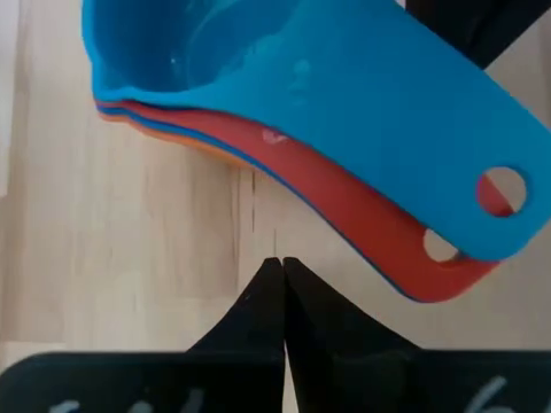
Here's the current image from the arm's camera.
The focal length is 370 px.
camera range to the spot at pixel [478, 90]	74 mm
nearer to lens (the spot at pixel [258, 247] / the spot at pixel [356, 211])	the spot at pixel [356, 211]
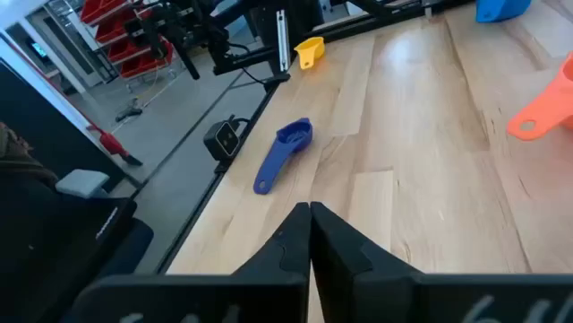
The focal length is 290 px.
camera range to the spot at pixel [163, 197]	2127 mm
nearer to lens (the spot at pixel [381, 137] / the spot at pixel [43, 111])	the spot at pixel [381, 137]
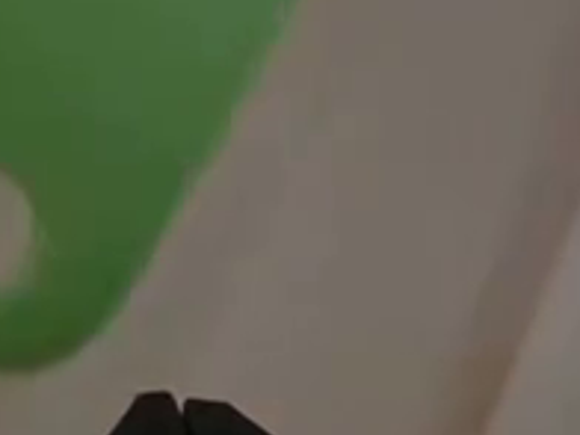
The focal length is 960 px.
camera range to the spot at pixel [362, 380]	167 mm
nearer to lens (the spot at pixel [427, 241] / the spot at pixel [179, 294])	the spot at pixel [179, 294]
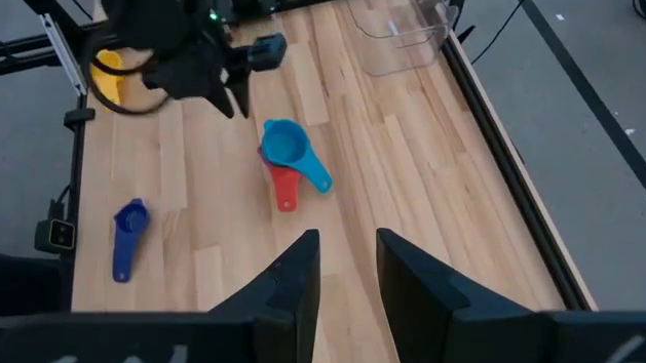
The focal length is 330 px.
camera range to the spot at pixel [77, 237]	561 mm
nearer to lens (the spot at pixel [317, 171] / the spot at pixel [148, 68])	the spot at pixel [148, 68]
